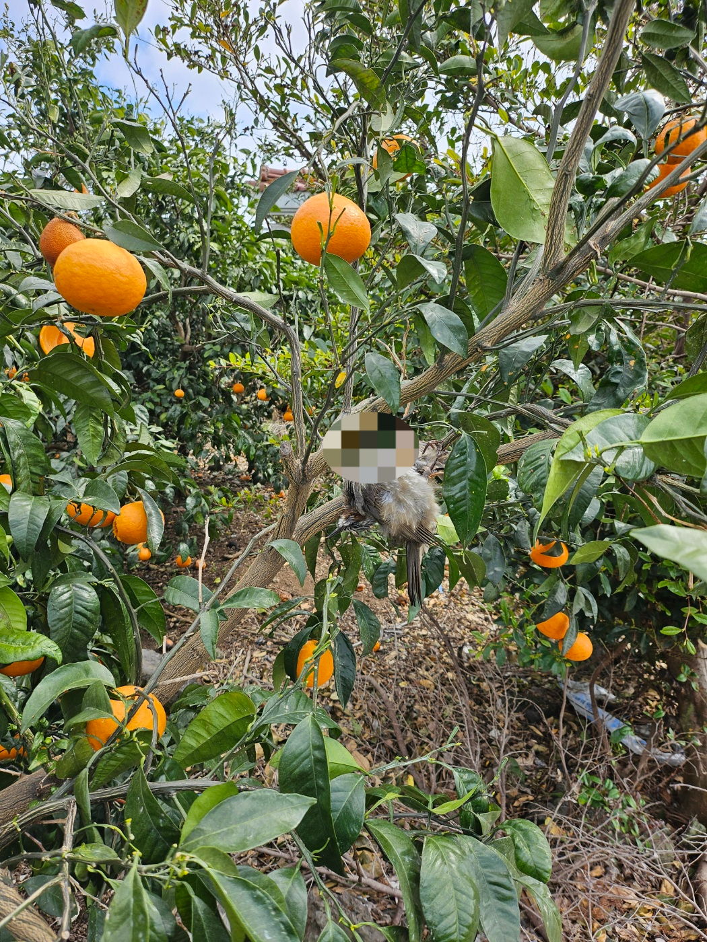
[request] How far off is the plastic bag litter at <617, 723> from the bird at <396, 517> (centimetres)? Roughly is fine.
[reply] About 130 cm, straight-line.
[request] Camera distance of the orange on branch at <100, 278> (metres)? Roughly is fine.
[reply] The depth is 0.52 m.
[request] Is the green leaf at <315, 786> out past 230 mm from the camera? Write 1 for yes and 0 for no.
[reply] 1
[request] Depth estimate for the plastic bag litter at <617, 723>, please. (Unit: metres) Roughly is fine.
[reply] Roughly 1.52 m.
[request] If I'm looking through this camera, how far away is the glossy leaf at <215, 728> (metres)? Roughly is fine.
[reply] The depth is 0.48 m.
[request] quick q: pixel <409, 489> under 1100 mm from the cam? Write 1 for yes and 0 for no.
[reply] 1
